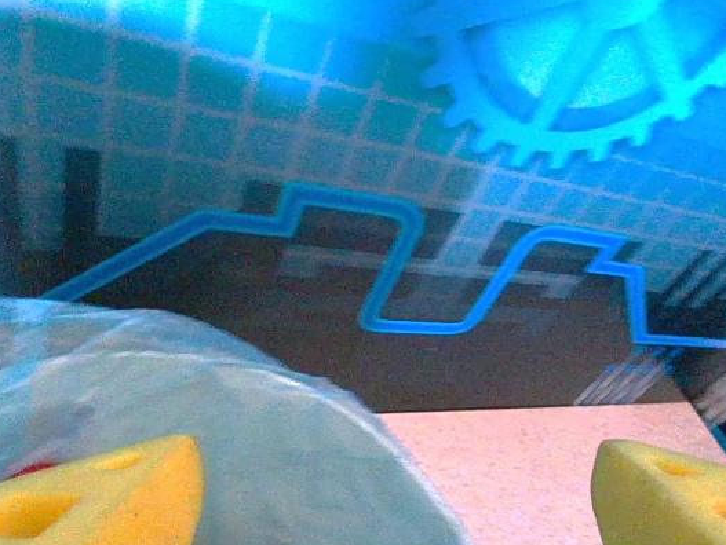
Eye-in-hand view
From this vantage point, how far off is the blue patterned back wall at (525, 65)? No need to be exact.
35 cm
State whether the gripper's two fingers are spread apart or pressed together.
Spread apart
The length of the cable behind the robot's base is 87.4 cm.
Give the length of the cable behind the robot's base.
87.4 cm
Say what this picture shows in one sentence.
A gripper with two yellow fingers is near a translucent, rounded object on a pale pinkish surface, in front of a blue and black patterned backdrop.
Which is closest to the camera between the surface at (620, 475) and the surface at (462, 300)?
The surface at (620, 475)
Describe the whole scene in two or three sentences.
Two yellow gripper fingers reach in from the bottom corners of the view, with a large translucent, pale object at the lower left. Beneath them is a pale pinkish, speckled surface. Behind stands a dark and blue backdrop with a grid, a bright blue zigzag line and part of a gear design.
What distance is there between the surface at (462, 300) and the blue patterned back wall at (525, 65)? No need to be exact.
23 cm
